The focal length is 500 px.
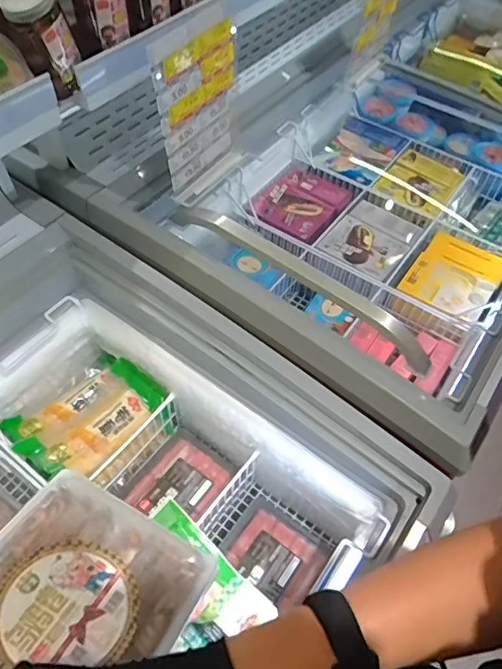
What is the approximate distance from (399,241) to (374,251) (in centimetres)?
8.2

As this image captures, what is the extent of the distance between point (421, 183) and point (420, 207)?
153mm

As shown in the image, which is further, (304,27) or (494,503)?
(494,503)

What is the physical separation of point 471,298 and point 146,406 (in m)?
0.729

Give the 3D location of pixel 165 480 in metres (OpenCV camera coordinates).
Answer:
(-0.162, 0.276, 0.954)

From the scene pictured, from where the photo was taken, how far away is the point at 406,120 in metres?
1.585

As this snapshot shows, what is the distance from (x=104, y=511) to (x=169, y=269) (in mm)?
497

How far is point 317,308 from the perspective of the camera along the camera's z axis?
110.4 centimetres

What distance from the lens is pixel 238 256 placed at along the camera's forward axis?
1095mm

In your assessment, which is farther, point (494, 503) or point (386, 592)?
point (494, 503)

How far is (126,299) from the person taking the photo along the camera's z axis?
0.876m

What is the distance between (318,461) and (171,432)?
0.362 meters

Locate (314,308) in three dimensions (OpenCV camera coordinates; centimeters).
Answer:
(14.0, -5.6, 110.5)

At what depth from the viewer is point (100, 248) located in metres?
0.861

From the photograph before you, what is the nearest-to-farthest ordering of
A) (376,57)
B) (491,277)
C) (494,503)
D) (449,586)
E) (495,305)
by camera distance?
(449,586) → (495,305) → (491,277) → (376,57) → (494,503)

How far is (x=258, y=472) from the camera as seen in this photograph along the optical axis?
953mm

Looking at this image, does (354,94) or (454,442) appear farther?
(354,94)

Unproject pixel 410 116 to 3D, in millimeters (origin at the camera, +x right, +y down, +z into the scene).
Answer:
(492, -674, 1554)

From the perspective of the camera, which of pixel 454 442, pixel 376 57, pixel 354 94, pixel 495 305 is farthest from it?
pixel 354 94

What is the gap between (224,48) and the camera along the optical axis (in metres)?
0.860

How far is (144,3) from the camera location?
0.780 m

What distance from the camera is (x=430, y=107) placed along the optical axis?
1.449 meters

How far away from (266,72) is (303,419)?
924mm
